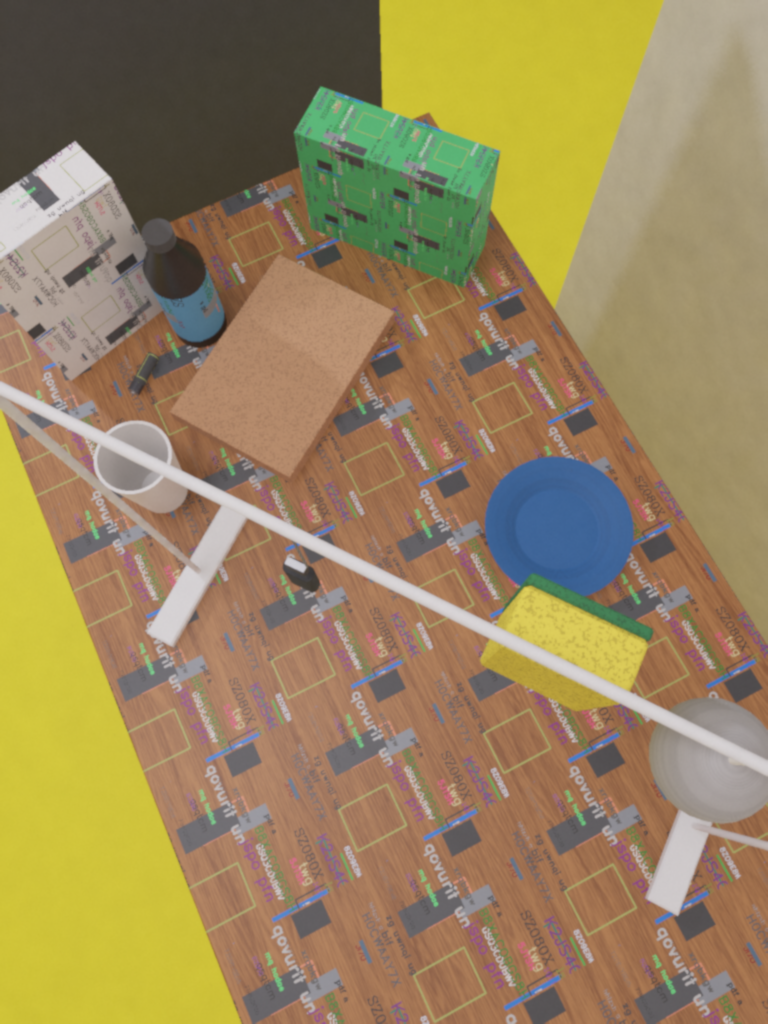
**Question:** Which is nearest the camera out of the bottle located at [182, 285] and the sponge located at [570, 640]?
**Answer:** Looks like the sponge.

**Question:** Please report the distance between the lens and the box located at [72, 261]. I need it in millimetres.
**Answer:** 777 mm, roughly.

**Question:** How far back from the lens is the cup located at [137, 475]? I need it in millimetres.
**Answer:** It's about 858 mm away.

**Question:** In this picture, how far from the camera is point [122, 466]? I need it in millimetres.
**Answer:** It's about 825 mm away.

**Question:** Distance, point [590, 542] to the cup located at [137, 475]? I need it in millimetres.
**Answer:** Close to 490 mm.

**Question:** Given 550 mm, is point [54, 438] nearer the camera than that? Answer yes or no.
**Answer:** No.

